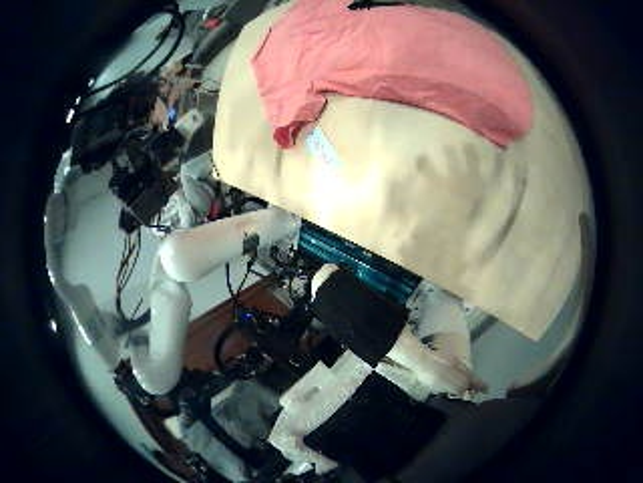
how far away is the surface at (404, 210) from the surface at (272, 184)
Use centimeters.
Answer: ~31.0 centimeters
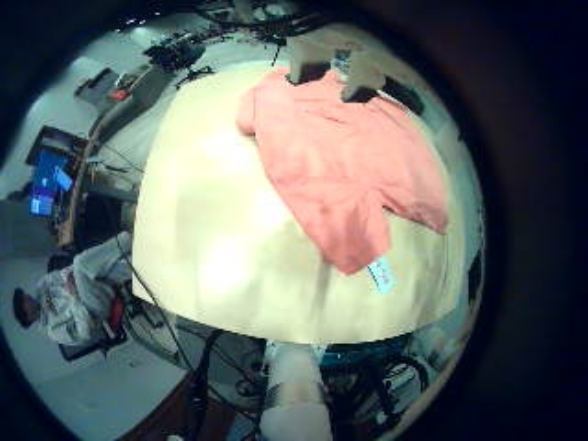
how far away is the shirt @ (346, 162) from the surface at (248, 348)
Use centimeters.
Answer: ~57.4 centimeters
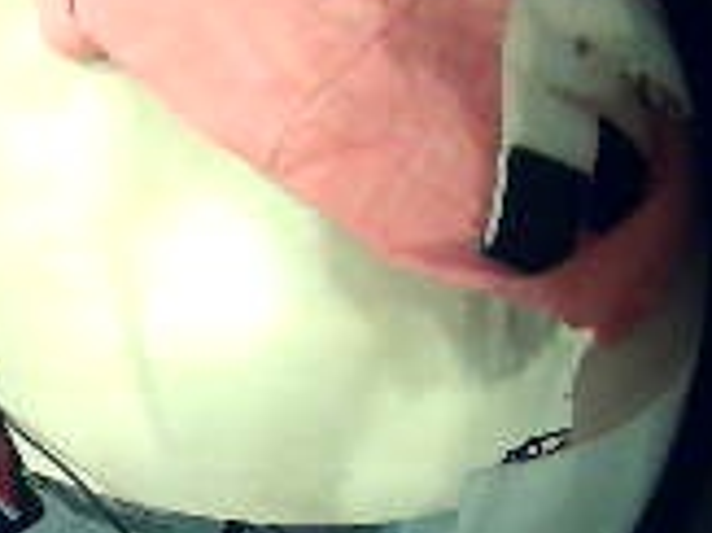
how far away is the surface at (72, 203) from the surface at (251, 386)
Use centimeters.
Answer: ~15.7 centimeters
